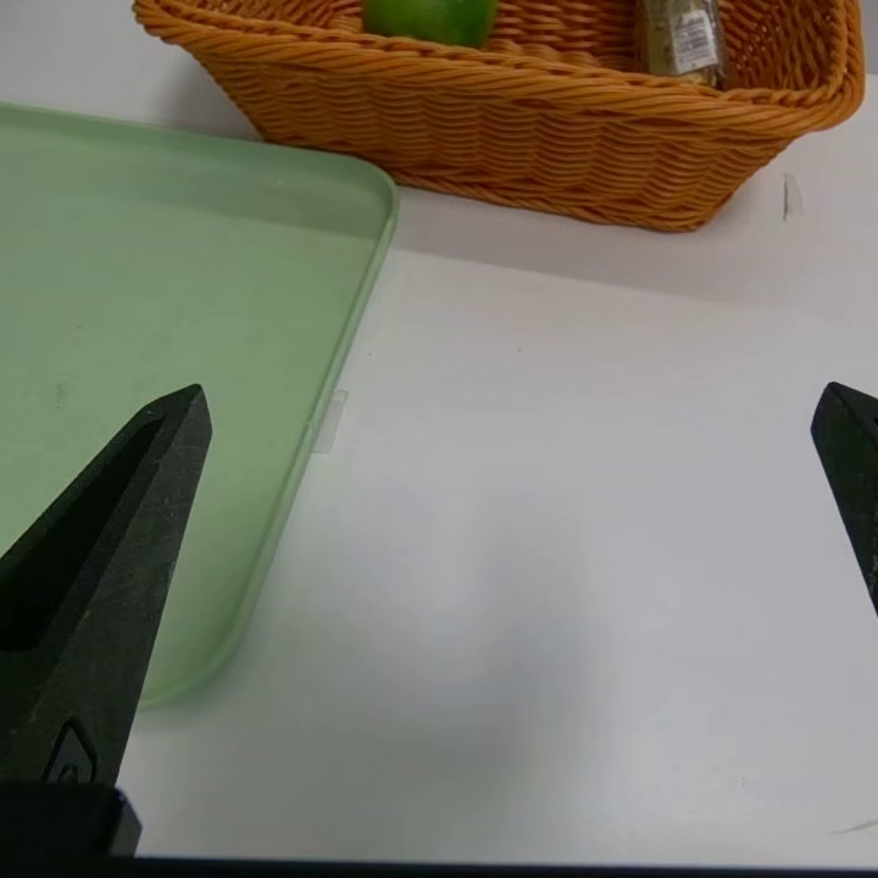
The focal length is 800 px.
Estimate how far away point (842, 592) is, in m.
0.274
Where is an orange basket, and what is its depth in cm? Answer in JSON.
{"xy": [533, 148], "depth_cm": 34.3}
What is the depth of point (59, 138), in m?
0.404
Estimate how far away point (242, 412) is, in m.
0.310
